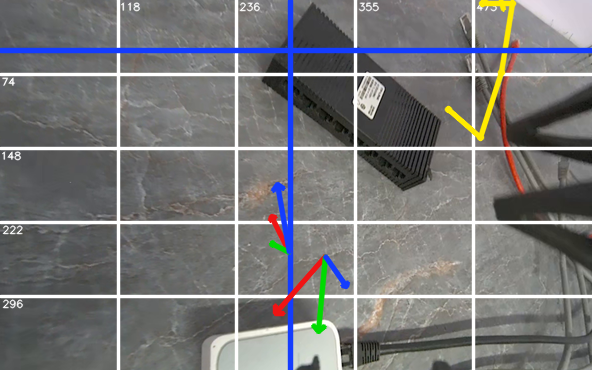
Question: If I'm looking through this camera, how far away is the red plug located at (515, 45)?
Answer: 42.3 centimetres

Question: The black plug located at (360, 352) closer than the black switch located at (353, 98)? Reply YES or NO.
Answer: YES

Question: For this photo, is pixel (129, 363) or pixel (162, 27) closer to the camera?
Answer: pixel (129, 363)

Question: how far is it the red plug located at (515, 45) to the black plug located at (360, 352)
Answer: 43.7 centimetres

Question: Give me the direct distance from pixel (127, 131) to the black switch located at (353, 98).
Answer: 14.3 centimetres

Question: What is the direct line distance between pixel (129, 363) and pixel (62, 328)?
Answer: 3.1 centimetres

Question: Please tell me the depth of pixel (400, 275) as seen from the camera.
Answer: 25.4 centimetres

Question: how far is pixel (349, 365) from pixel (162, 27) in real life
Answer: 22.9 centimetres

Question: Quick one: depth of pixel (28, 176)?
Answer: 19.0 centimetres

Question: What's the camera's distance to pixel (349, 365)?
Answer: 20.6 centimetres

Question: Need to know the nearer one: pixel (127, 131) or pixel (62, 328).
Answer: pixel (62, 328)

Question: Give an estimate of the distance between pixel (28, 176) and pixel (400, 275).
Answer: 22.3 centimetres

